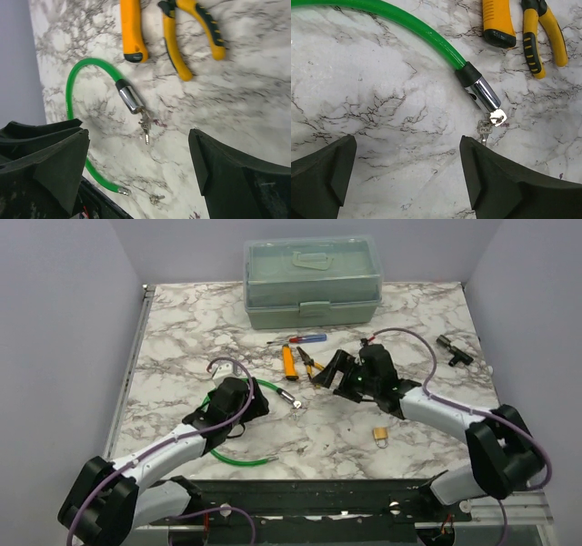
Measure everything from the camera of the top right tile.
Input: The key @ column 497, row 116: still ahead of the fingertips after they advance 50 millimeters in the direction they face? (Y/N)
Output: Y.
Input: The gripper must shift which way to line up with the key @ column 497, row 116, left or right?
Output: Right.
